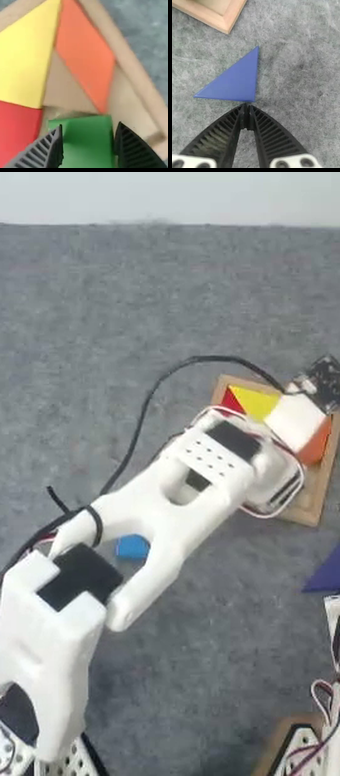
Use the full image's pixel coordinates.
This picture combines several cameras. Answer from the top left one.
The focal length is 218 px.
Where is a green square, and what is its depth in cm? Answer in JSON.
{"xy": [87, 158], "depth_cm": 12.4}
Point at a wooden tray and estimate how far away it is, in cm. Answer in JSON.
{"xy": [147, 107], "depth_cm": 13.2}
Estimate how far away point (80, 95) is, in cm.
13.0
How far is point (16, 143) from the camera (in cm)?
13.2
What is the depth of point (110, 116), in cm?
12.3
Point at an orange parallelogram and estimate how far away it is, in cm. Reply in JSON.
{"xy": [87, 61], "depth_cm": 12.8}
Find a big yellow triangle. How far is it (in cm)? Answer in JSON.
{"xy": [4, 66], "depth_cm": 13.1}
